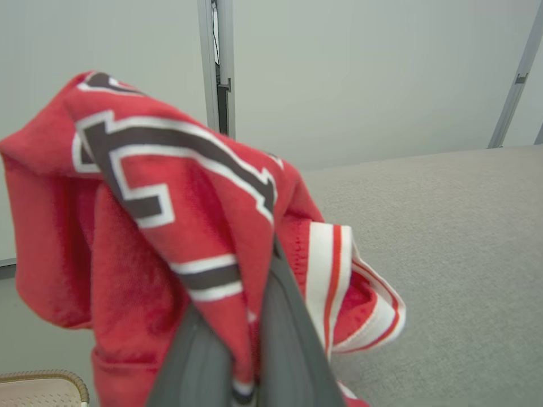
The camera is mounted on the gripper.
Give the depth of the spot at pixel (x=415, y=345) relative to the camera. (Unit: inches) 9.2 in.
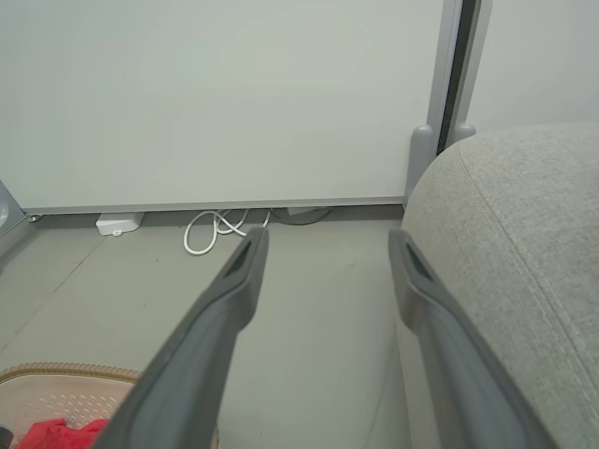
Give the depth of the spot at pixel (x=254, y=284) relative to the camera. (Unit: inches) 3.6 in.
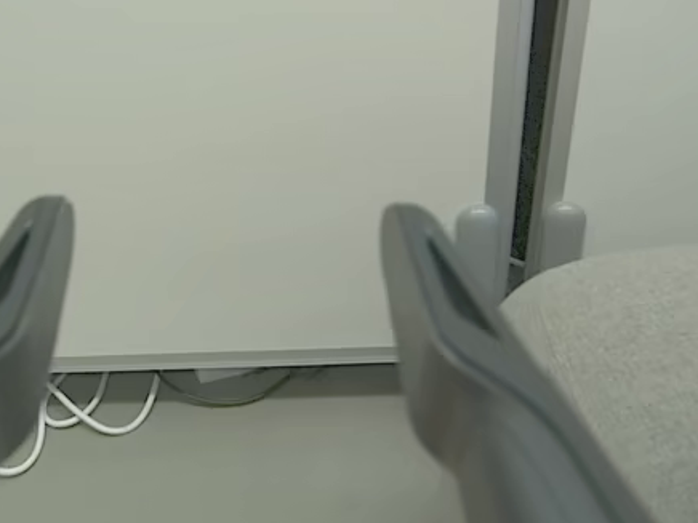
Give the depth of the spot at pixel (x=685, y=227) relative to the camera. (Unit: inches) 31.8 in.
